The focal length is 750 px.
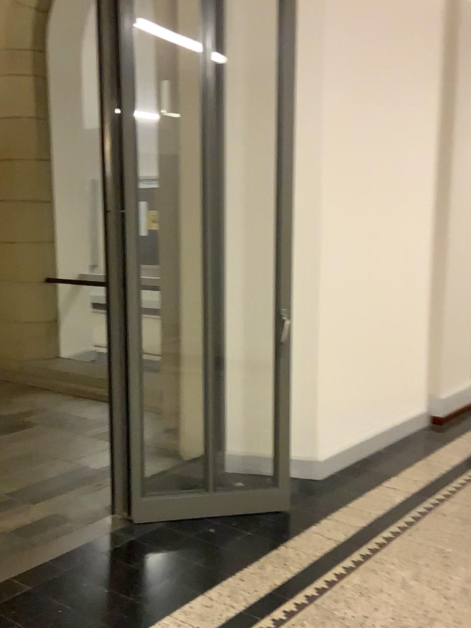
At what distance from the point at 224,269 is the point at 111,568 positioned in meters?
1.75

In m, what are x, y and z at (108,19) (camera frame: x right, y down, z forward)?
(-0.57, -1.33, 3.40)

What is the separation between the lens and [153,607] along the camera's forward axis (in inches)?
114

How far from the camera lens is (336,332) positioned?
4457 millimetres

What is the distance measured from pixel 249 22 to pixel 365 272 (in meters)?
1.61

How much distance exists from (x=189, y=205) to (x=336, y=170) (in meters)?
1.11

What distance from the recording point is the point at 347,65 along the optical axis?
4308 mm

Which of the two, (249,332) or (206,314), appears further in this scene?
(249,332)

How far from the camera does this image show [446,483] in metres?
4.30

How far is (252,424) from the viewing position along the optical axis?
175 inches

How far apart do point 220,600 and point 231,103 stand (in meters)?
2.63

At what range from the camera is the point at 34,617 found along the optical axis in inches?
111

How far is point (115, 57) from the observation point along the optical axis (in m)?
3.41

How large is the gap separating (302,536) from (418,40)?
334 cm

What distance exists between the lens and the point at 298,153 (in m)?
4.08

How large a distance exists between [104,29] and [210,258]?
1.15m

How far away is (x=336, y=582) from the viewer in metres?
3.15

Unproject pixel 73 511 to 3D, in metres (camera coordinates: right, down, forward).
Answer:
(-0.85, 1.03, 3.86)

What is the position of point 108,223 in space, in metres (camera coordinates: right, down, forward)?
(-0.60, -0.43, 3.54)
